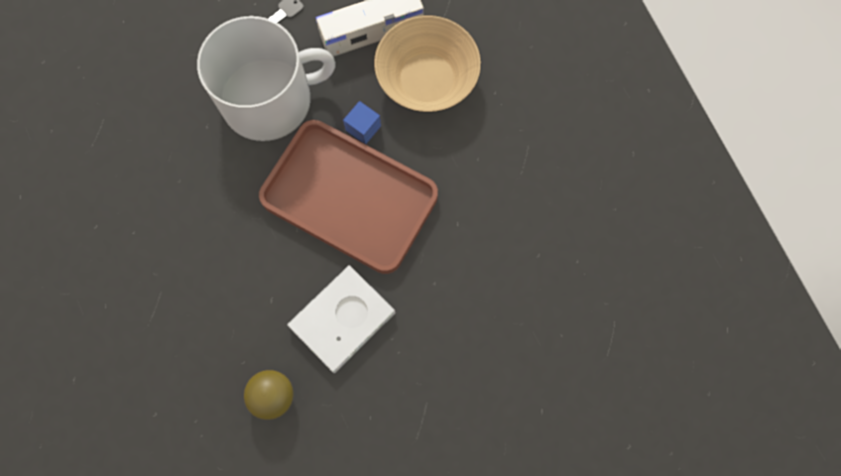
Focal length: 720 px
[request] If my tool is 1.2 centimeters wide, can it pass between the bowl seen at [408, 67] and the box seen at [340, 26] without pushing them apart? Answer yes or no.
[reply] No.
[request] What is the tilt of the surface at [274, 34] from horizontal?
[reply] 90 deg.
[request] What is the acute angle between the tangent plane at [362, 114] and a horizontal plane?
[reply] 0 deg.
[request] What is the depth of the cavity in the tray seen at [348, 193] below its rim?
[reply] 1.0 centimeters.
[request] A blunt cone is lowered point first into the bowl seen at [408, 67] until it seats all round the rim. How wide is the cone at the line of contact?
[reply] 9.5 centimeters.
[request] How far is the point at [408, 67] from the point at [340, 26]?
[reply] 7.4 centimeters.
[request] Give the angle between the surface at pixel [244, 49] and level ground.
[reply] 90 deg.
